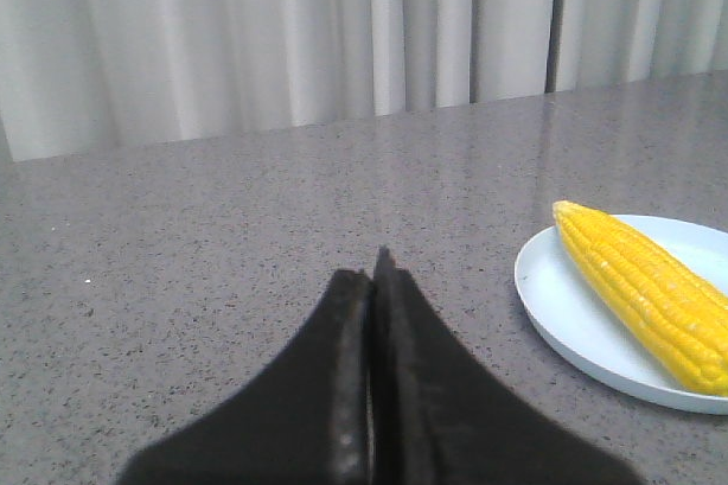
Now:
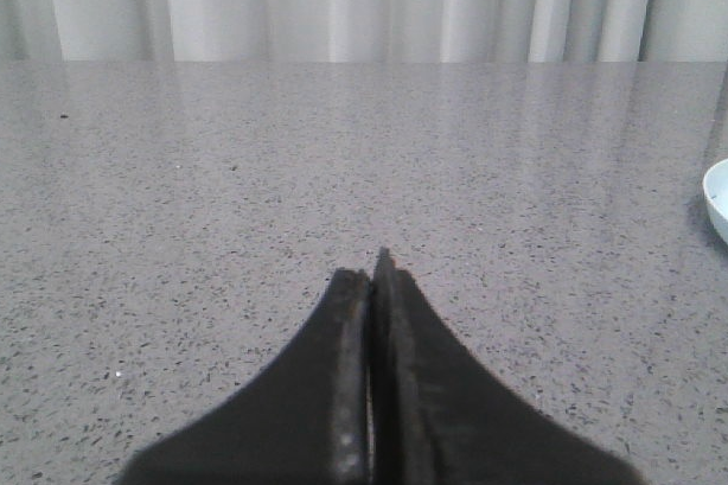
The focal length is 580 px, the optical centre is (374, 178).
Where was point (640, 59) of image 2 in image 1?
[472, 102]
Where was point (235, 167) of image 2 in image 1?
[92, 310]
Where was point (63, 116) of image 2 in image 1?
out of view
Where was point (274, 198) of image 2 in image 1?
[135, 347]
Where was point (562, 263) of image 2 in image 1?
hidden
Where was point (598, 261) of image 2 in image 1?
hidden
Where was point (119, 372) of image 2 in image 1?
out of view
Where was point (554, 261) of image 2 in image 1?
hidden
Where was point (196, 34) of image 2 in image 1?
[32, 132]
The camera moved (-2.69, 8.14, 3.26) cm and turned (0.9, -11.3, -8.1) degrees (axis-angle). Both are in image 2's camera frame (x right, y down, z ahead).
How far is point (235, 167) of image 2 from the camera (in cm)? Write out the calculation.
In image 1: (92, 310)
Lens distortion: small
With the camera's turn undone = (92, 310) rotated by (-0.9, 11.3, 8.1) degrees = (207, 279)
Shift in y = 279 − 167 = 112 px
Pixels from centre = 279 − 178 = 101 px
Depth = (focal length × move down − pixels from centre × move ahead) / shift = (580 × 8.14 − 101 × 3.26) / 112 = (4721.2 − 329.26) / 112 = 4391.94 / 112 = 39.2 cm
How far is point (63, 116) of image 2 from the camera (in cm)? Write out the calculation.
In image 1: out of view, so can't triangulate
Estimated depth ≈ 49.4 cm
